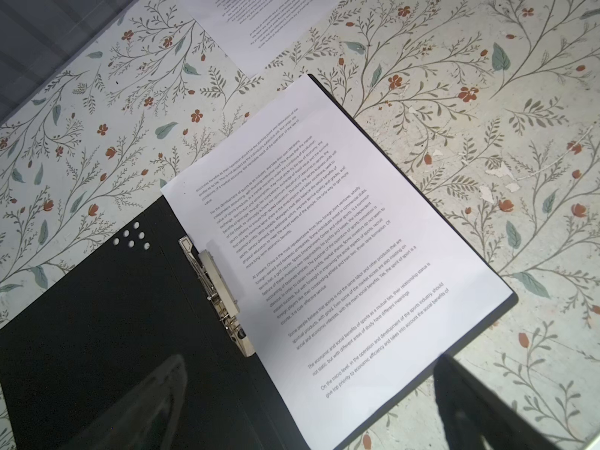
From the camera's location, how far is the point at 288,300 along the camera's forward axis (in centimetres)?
24.8

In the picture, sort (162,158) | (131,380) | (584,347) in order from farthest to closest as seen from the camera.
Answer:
(162,158), (131,380), (584,347)

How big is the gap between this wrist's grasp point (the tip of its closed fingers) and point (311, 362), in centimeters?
15.4

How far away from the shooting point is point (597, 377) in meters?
0.19

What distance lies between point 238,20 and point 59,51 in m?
0.32

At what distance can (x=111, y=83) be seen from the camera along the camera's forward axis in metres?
0.37

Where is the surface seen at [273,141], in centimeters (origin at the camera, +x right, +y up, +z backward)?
(-3.0, 8.9, -29.2)

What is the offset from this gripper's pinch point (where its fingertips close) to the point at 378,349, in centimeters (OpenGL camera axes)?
(6.8, -5.3, -12.9)

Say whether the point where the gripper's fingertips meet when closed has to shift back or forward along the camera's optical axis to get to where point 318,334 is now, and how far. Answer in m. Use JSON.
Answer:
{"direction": "forward", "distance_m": 0.142}

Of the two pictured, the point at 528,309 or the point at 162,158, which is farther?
the point at 162,158

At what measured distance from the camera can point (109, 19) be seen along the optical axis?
1.421ft

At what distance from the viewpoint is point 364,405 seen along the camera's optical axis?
216mm

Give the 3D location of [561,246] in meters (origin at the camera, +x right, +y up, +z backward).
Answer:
(0.228, -0.018, -0.211)

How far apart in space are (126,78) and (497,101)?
0.47 metres

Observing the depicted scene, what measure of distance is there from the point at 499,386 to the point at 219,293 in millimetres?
252

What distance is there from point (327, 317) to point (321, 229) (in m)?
0.08

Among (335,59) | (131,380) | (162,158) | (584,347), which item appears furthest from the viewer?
(162,158)

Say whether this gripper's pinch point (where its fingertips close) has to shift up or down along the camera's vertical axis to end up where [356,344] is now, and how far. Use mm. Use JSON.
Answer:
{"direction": "down", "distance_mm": 51}

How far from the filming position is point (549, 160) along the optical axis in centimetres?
22.8

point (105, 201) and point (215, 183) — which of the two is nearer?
point (215, 183)

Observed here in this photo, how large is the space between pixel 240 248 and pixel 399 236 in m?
0.16

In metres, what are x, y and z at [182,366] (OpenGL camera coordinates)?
(-0.044, -0.050, -0.097)

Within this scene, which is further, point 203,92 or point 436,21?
point 203,92

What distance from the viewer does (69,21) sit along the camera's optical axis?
40.7cm

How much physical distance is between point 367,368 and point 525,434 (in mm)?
178

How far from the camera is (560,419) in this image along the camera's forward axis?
188 millimetres

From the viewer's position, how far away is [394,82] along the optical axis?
278mm
